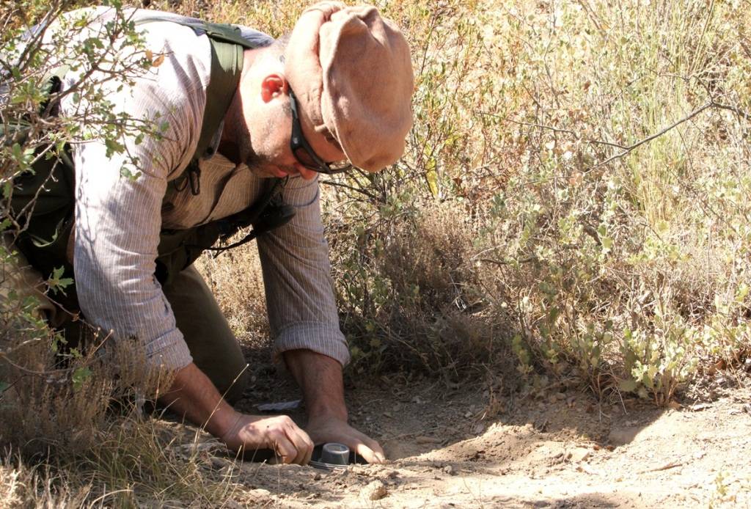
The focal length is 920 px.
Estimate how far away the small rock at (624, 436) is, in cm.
320.7
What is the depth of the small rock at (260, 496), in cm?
257.2
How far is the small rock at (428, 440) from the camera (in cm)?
342.3
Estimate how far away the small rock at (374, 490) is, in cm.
273.0
